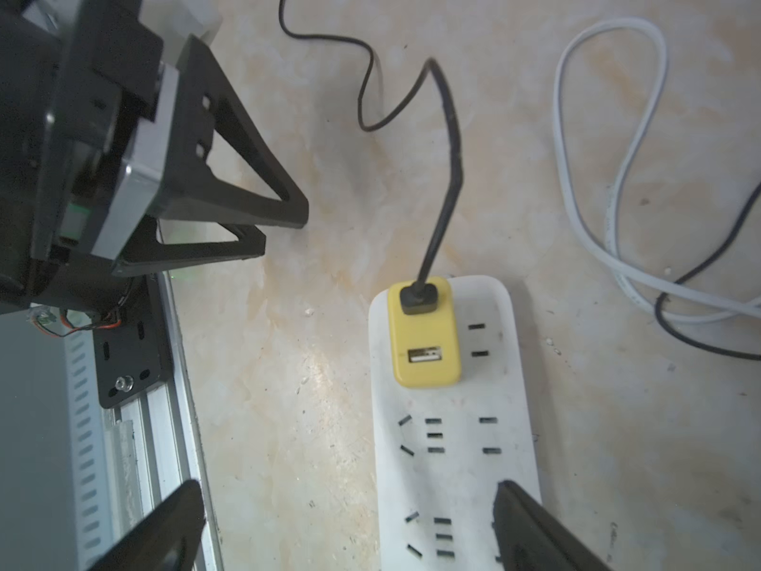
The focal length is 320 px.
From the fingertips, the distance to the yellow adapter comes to five centimetres.
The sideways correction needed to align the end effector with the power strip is five centimetres to the right.
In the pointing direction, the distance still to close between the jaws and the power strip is five centimetres.
